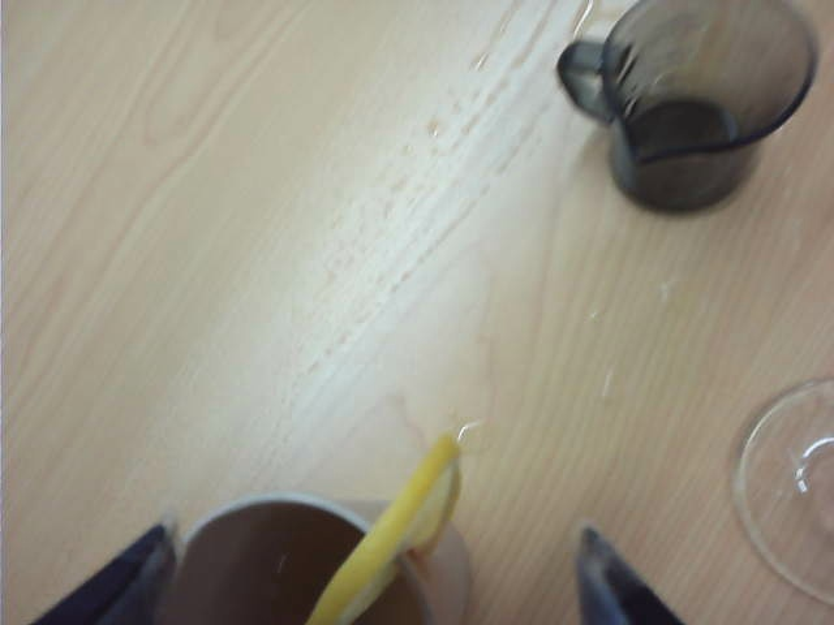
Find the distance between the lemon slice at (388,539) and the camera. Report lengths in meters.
0.115

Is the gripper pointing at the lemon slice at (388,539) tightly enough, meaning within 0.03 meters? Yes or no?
Yes.

